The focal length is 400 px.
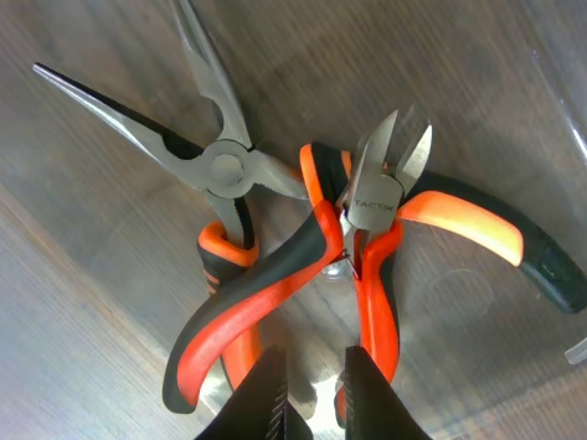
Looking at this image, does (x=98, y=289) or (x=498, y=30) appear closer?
(x=498, y=30)

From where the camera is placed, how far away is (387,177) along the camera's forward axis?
0.102 metres

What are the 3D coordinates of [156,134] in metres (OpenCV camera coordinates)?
(-0.039, -0.025, 0.119)

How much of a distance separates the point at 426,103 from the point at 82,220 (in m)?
0.122

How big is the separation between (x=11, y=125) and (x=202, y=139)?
6.5 centimetres

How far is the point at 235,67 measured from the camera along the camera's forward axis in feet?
0.394

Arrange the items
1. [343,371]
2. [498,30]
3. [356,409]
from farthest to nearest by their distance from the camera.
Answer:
[343,371] → [498,30] → [356,409]

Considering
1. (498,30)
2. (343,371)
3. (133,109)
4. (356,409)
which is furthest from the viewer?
(343,371)

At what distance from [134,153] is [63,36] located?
3.9 cm

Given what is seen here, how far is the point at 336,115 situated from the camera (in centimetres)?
12.1

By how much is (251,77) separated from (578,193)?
105mm

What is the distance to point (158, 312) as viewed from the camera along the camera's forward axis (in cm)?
15.4

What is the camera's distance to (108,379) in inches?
6.67

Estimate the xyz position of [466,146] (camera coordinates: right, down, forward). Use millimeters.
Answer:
(52, -22, 118)

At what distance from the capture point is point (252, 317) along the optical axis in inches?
4.56

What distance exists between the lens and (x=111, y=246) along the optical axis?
5.78 inches

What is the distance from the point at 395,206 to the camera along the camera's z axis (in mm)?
104

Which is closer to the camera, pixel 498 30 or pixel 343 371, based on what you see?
pixel 498 30

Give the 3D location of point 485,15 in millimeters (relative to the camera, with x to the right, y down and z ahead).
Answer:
(52, -55, 105)

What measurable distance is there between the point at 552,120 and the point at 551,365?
0.088 meters

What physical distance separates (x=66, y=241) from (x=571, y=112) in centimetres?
17.0

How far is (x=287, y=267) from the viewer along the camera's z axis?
0.358 feet
